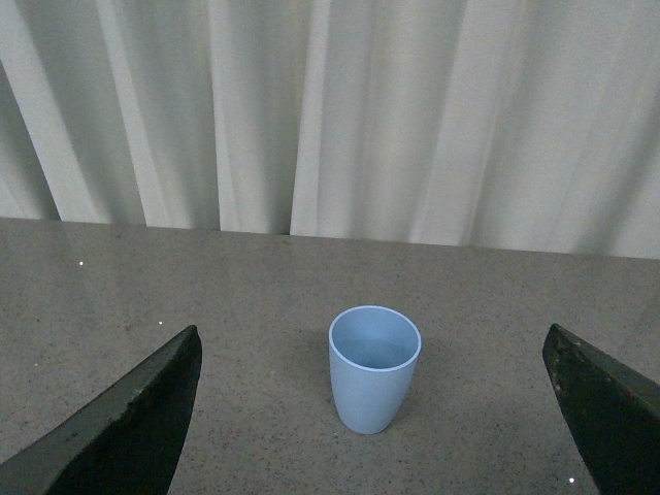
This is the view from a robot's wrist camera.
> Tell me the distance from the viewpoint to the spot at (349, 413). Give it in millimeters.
373 millimeters
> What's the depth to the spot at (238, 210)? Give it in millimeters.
693 millimeters
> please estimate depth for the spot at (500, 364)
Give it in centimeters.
46.8 centimeters
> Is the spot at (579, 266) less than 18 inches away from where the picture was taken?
nope
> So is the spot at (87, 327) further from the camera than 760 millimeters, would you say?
nope
